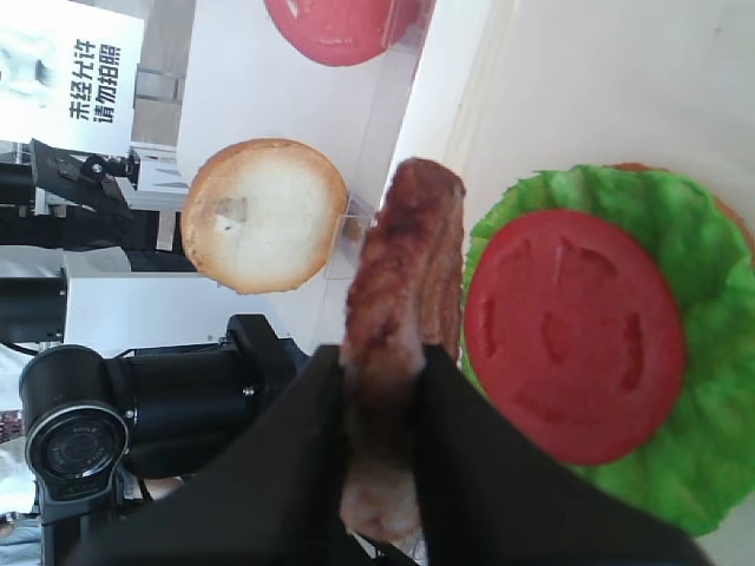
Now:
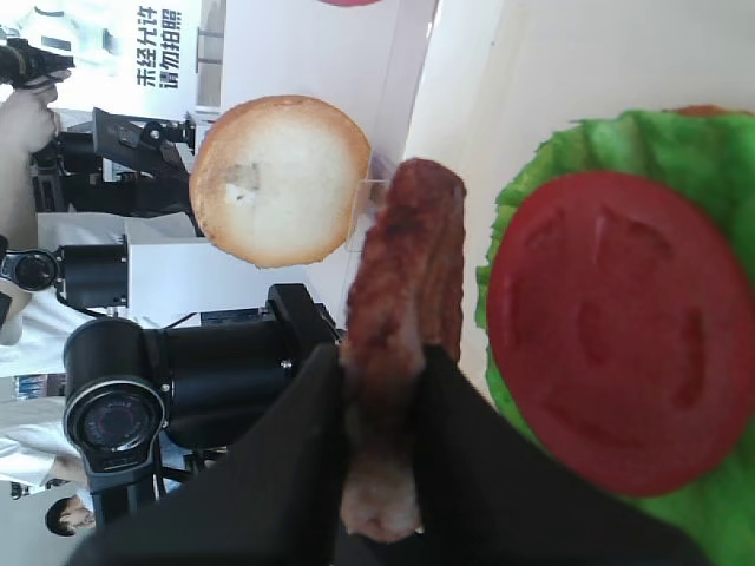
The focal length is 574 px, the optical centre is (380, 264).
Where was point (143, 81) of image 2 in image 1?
[76, 114]
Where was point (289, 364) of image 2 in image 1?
[251, 391]
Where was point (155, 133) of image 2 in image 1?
[96, 167]
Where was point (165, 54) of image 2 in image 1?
[101, 89]
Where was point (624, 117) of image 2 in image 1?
[575, 169]
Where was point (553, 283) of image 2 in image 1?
[521, 299]
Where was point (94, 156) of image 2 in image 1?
[28, 187]
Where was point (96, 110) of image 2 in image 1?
[34, 141]
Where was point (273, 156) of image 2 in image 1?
[260, 191]
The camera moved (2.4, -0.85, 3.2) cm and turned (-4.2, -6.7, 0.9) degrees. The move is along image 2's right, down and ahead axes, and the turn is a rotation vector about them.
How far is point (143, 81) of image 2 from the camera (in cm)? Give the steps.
Match in image 1: (76, 114)
Lens distortion: small
Corrected for the turn = (76, 114) rotated by (4.2, 6.7, -0.9) degrees = (149, 82)
Disparity in x = 149 − 143 = 6 px, too small to triangulate
Depth ≈ 275.2 cm
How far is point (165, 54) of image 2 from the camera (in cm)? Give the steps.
Match in image 1: (101, 89)
Lens distortion: small
Corrected for the turn = (101, 89) rotated by (4.2, 6.7, -0.9) degrees = (171, 56)
Disparity in x = 171 − 165 = 6 px, too small to triangulate
Depth ≈ 272.5 cm
